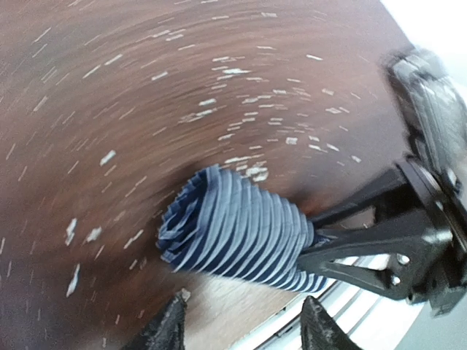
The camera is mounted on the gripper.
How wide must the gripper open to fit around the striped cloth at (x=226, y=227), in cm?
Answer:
5.4 centimetres
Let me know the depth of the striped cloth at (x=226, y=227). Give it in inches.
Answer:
4.7 inches
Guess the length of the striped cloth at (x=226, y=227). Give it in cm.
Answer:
9.8 centimetres
